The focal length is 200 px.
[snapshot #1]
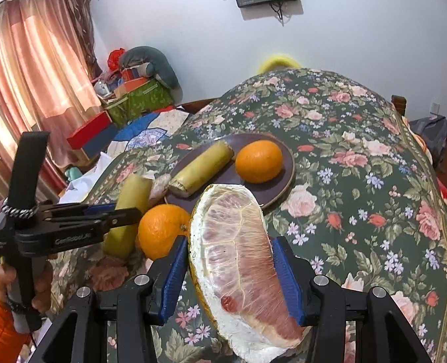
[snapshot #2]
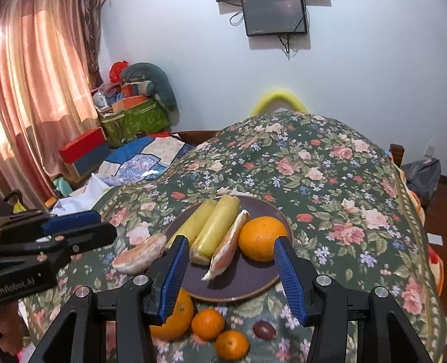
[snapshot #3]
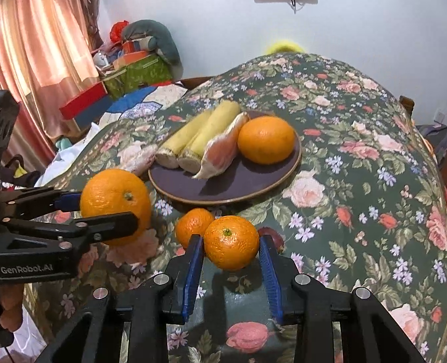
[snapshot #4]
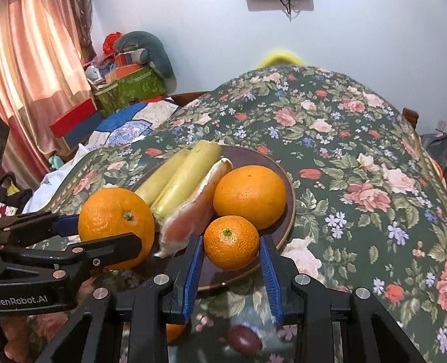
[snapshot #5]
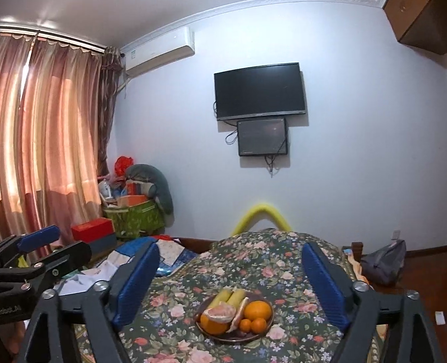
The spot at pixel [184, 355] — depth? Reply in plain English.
The depth is 0.299 m.
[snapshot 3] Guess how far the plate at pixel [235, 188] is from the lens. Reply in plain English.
The depth is 0.213 m.
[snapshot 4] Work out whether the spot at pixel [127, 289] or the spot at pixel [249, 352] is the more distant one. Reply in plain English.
I think the spot at pixel [127, 289].
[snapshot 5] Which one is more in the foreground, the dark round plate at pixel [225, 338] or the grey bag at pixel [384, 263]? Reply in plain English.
It's the dark round plate.
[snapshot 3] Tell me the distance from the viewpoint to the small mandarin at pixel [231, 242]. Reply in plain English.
0.105 m from the camera.
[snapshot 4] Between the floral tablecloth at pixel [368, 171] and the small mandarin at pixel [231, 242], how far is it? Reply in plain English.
They're about 0.225 m apart.
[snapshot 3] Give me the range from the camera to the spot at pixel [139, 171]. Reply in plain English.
Estimated at 0.236 m.
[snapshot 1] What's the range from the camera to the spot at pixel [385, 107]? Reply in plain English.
It's roughly 0.381 m from the lens.
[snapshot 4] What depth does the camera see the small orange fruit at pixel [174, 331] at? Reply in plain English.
The camera is 0.108 m from the small orange fruit at pixel [174, 331].
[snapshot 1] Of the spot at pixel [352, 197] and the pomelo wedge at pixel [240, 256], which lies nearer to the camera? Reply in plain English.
The pomelo wedge at pixel [240, 256], it seems.
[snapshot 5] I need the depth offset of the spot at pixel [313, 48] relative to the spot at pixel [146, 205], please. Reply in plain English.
I'd say -0.450 m.
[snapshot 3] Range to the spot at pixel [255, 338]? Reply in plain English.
It's about 0.108 m away.
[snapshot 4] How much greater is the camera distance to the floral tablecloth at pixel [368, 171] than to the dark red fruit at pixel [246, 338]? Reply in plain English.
About 0.118 m.
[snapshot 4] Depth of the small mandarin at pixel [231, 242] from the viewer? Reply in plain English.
About 0.105 m from the camera.
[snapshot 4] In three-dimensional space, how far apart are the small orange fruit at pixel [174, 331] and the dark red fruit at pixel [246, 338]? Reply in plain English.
They're about 0.048 m apart.
